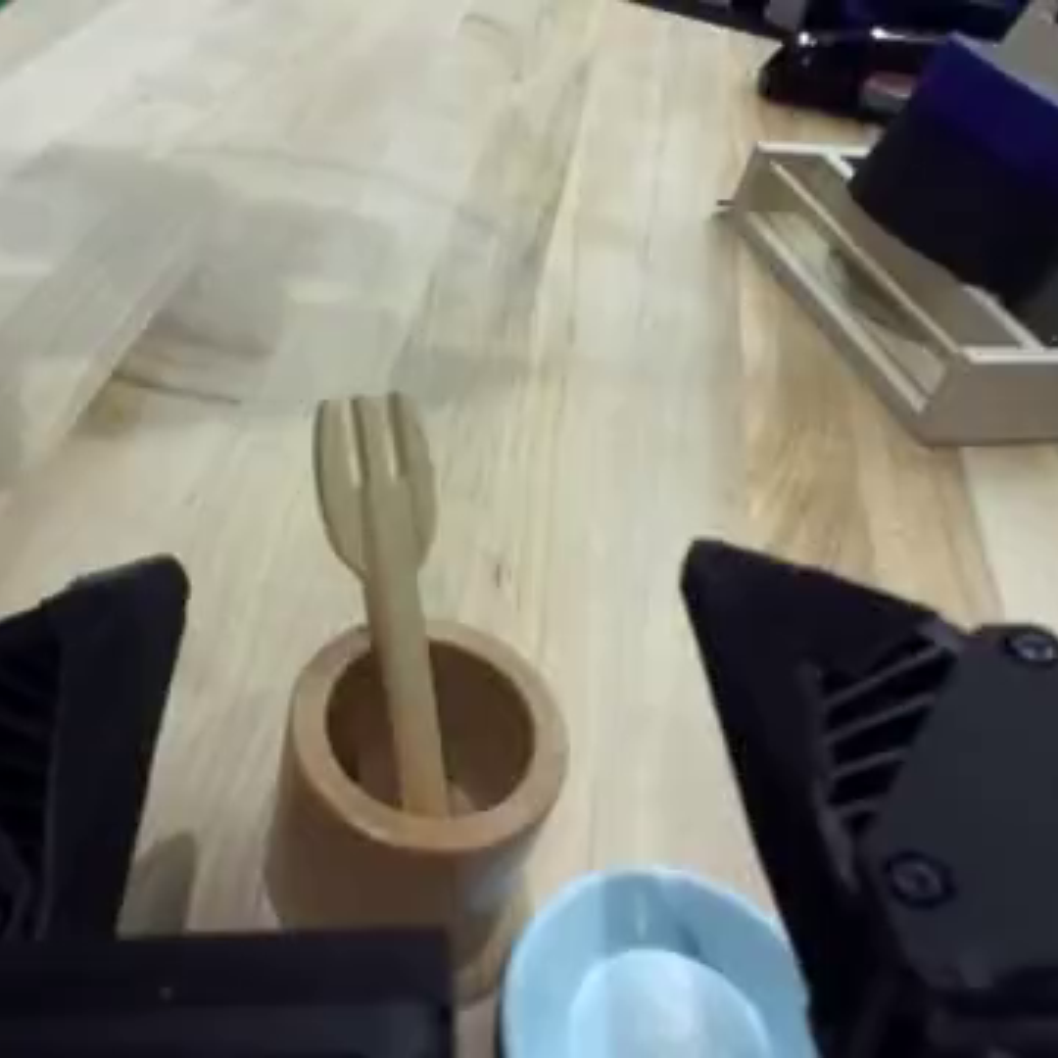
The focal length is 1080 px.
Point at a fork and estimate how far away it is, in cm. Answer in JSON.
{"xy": [383, 592], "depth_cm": 22.2}
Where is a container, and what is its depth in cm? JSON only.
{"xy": [324, 850], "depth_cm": 20.8}
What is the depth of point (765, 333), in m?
0.476
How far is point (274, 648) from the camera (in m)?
0.296
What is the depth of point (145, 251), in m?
0.429
